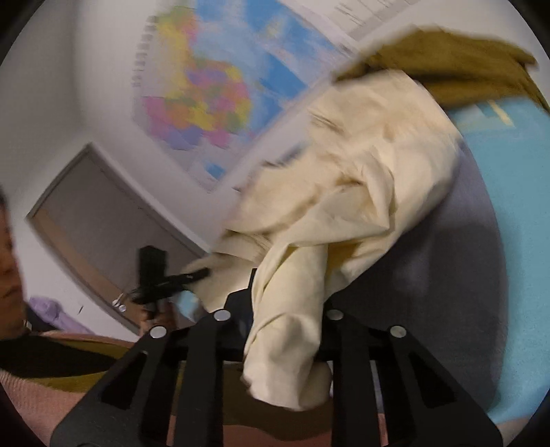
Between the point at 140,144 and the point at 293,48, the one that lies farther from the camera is the point at 140,144.
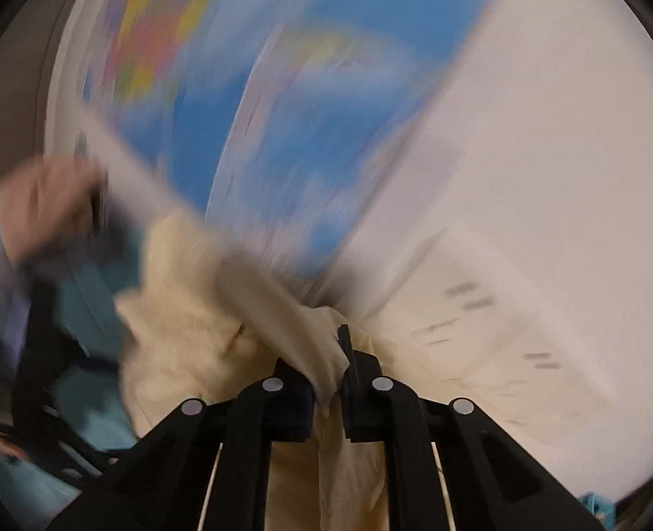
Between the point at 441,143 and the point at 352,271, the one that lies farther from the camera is the point at 352,271.
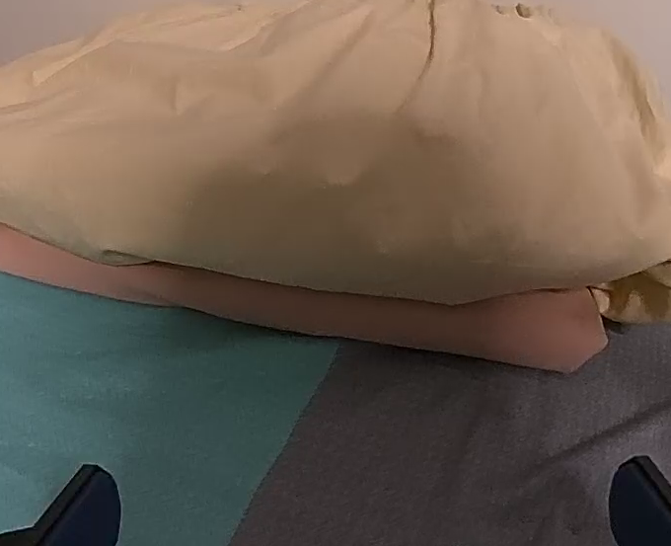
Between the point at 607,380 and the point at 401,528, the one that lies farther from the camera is the point at 607,380.
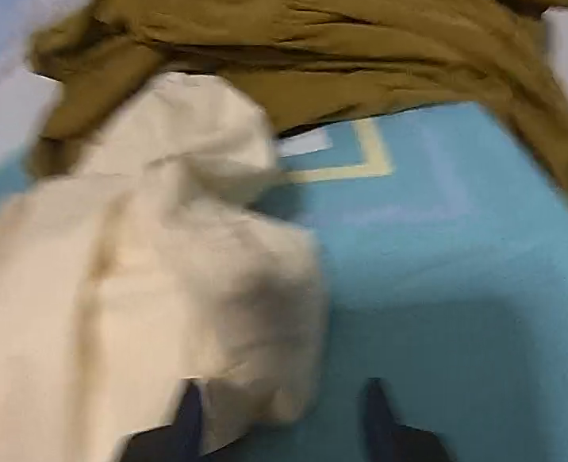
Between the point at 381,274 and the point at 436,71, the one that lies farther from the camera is the point at 436,71.
